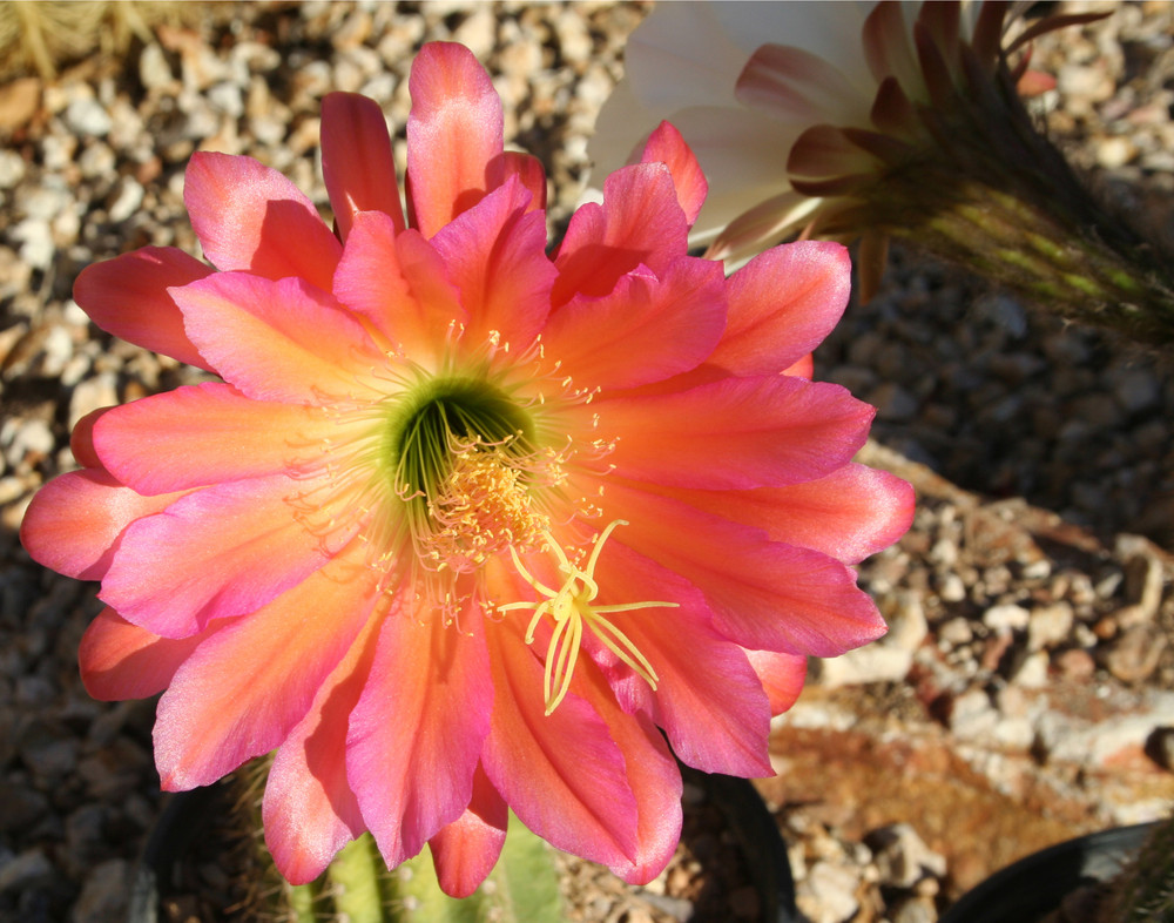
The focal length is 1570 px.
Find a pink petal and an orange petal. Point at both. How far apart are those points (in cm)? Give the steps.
Pink petal: pixel (750, 578), depth ≈ 25.7 cm
Orange petal: pixel (450, 134), depth ≈ 25.8 cm
Gap in the image plane ≈ 8.8 cm
Depth gap = 25.8 - 25.7 = 0.1 cm
Total distance = √(gap in the image plane² + depth gap²) = √(8.8² + 0.1²) = 8.8 cm
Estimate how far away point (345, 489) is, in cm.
27.5
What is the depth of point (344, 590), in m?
0.265
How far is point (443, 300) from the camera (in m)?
0.251
